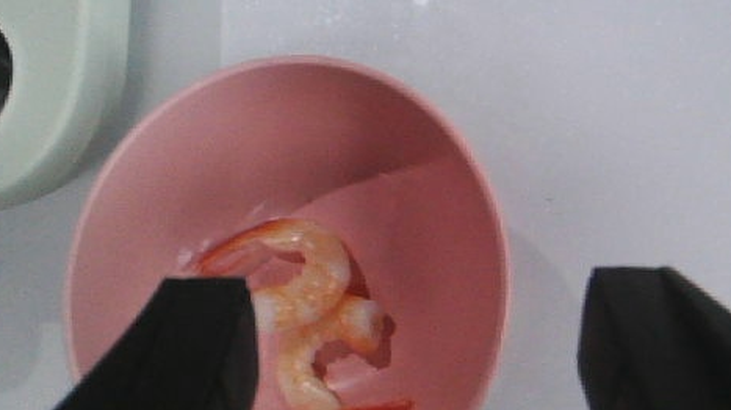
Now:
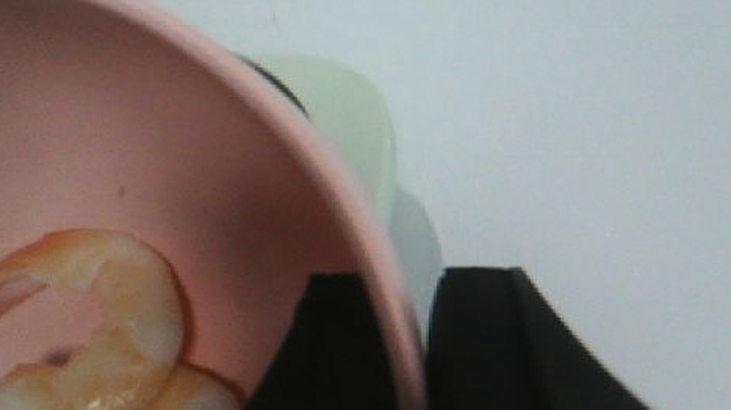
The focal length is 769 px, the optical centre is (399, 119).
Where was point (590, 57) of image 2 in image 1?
out of view
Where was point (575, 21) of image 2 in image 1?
out of view
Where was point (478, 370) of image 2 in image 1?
on the gripper
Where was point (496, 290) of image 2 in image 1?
on the gripper
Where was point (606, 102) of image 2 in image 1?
out of view
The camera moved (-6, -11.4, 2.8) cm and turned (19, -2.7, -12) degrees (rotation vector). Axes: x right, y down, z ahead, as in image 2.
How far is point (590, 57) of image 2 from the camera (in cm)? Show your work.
Same point in image 1: out of view, so can't triangulate
Depth by eye ~ 40.3 cm
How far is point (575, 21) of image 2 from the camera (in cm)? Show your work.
Same point in image 1: out of view, so can't triangulate
Depth by eye ~ 41.7 cm
